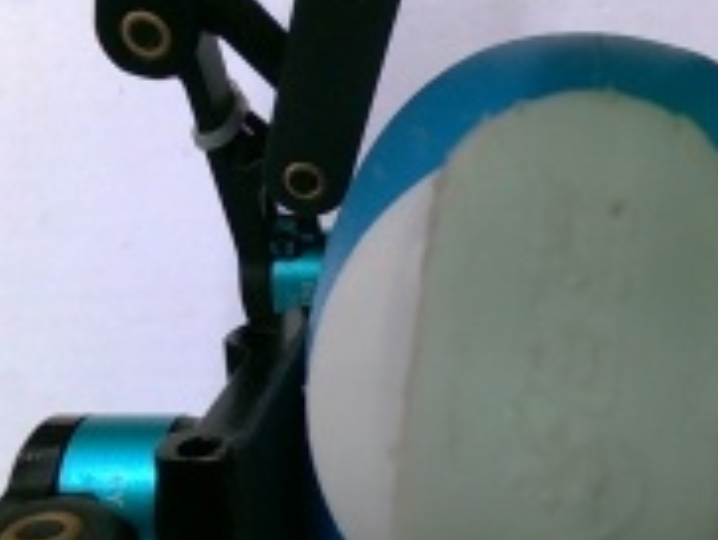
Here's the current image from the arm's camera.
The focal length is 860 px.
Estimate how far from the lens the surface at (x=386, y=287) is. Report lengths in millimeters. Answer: About 72mm
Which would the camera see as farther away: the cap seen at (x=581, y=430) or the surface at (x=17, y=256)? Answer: The surface at (x=17, y=256)
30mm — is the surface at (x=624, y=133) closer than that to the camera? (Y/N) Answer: N
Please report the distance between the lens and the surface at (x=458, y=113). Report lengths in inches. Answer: About 3.1in
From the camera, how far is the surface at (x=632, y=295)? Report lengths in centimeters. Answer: About 6.5cm
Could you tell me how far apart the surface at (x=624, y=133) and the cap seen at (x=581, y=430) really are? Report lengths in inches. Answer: About 0.9in
